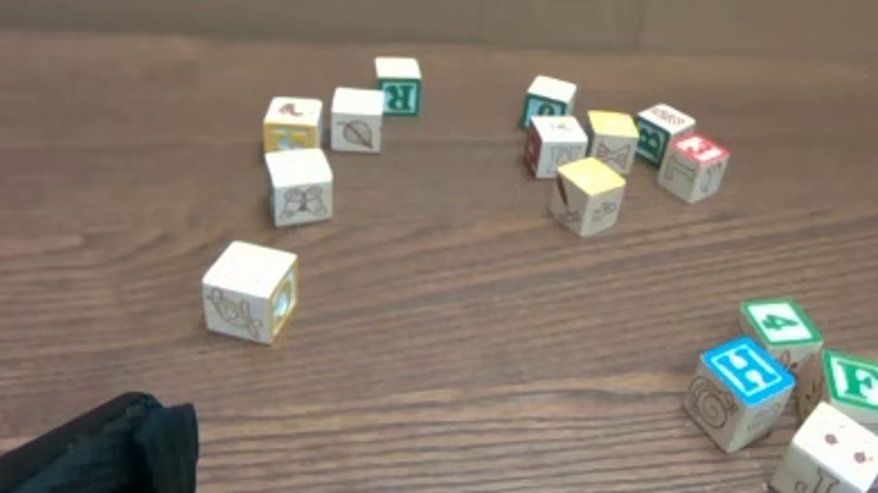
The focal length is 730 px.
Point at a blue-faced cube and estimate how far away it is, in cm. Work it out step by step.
Position in the image: (739, 390)
Opposite edges: (703, 354), (771, 429)
Size in pixels = sqrt((771 - 703)**2 + (429 - 354)**2) = 101 px
Real size ~ 4.3 cm
Distance = focal length * real size / size in pixels = 730 * 4.3 / 101 = 31.1 cm
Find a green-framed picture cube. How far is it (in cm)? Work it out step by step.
Position in the image: (775, 320)
Opposite edges: (751, 300), (814, 355)
Size in pixels = sqrt((814 - 751)**2 + (355 - 300)**2) = 84 px
Real size ~ 3.6 cm
Distance = focal length * real size / size in pixels = 730 * 3.6 / 84 = 31.3 cm
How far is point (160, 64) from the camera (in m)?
0.524
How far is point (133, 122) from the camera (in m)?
0.452
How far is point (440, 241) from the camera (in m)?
0.399
